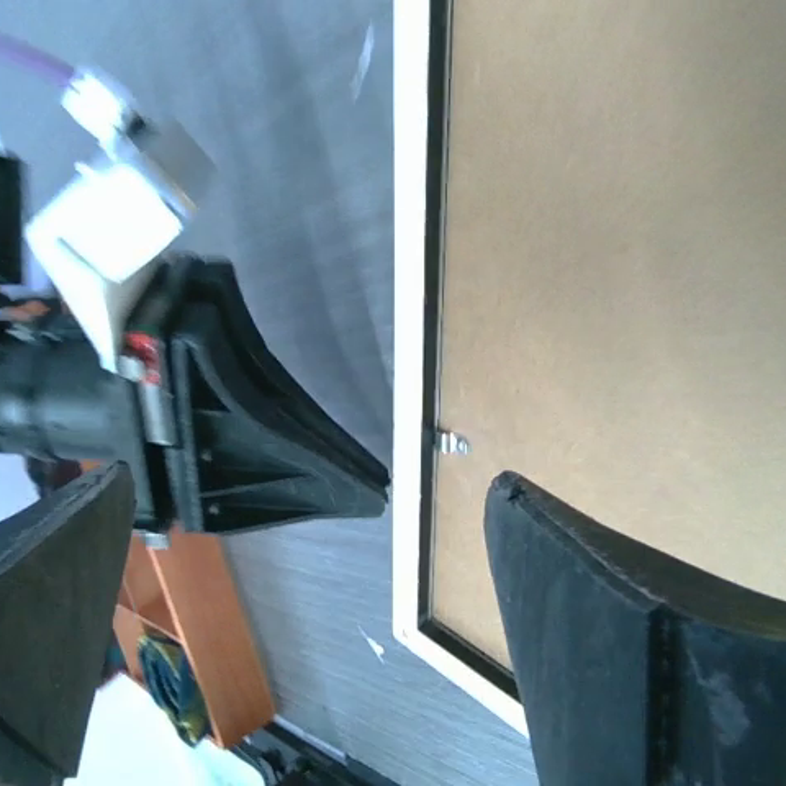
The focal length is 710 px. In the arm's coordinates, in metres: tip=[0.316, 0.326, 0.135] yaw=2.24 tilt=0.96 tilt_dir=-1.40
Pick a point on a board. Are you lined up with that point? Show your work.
Board: at (750, 246)
Going straight down, the gripper lands at: (622, 345)
Error right in the image ≈ 0.029 m
Error up in the image ≈ 0.037 m
Image right, in the arm's axes = (cos(yaw), sin(yaw)) = (cos(2.24), sin(2.24)) = (-0.620, 0.784)
Image up, in the arm's axes = (-sin(yaw), cos(yaw)) = (-0.784, -0.620)
Move = error right · image right + error up · image up = 0.029 · (-0.620, 0.784) + 0.037 · (-0.784, -0.620) = (-0.047, 0.000) m
Goal = tip + move = (0.316, 0.326) + (-0.047, 0.000) = (0.269, 0.326) m
Length of the move = √((-0.047)² + 0.000²) = 0.047 m
Lined up (within 0.02 m)? 0.047 ≥ 0.02, so no
